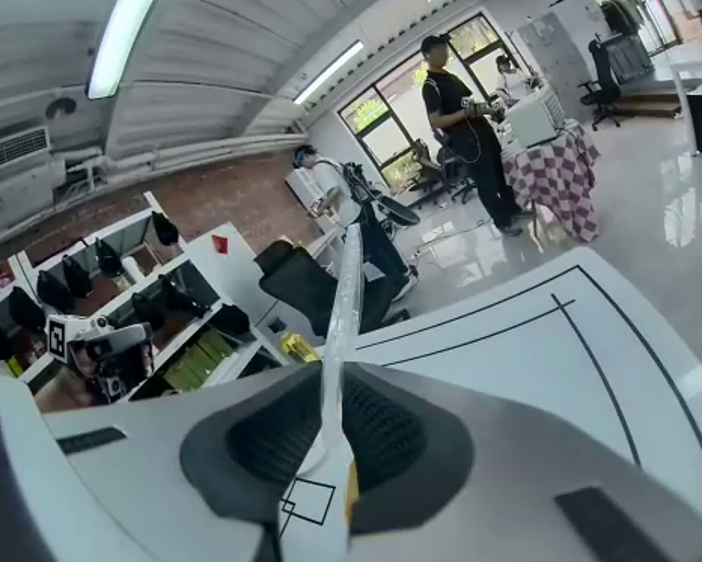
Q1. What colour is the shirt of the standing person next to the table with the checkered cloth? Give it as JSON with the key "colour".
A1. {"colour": "black"}

Q2. How far off is the spot at pixel (229, 122) from whoever took this picture, in m? Digits only.
A2. 2.59

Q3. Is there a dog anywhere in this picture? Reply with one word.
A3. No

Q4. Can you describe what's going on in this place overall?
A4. This is a bright indoor workspace with a glossy floor, a sloped white ceiling with strip lights, and a brick wall, seen at a tilt from a gripper-mounted camera. A few people are in the background, including two standing and one near the windows. White shelves holding dark objects are on the left, and a white surface marked with black lines is in front.

